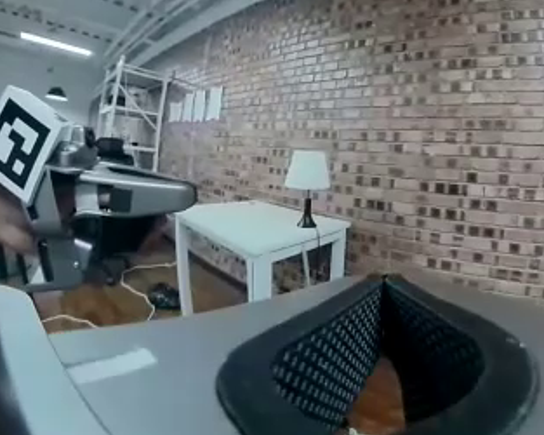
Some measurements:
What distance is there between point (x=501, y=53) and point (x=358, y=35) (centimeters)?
They're about 81.5 cm apart.

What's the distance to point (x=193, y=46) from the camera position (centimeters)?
Close to 268.5 cm.

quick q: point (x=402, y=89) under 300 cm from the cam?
Yes.

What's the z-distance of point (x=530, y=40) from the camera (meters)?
I'd say 0.553 m.

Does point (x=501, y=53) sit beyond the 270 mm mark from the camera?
Yes.

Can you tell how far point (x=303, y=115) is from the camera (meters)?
Roughly 1.569 m.

